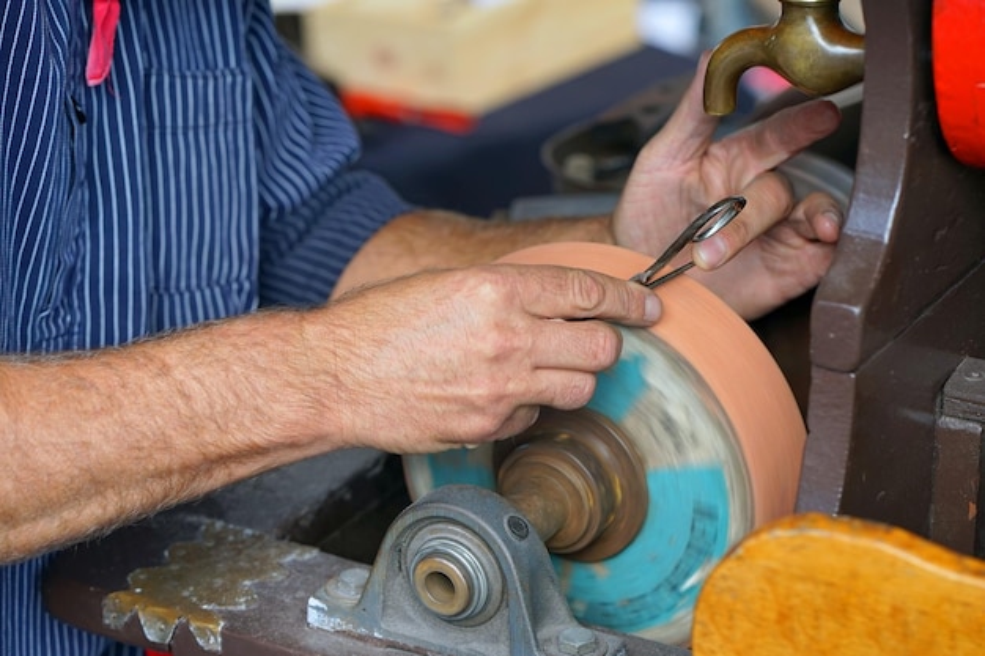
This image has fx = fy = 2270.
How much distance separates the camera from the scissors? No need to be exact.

126 cm

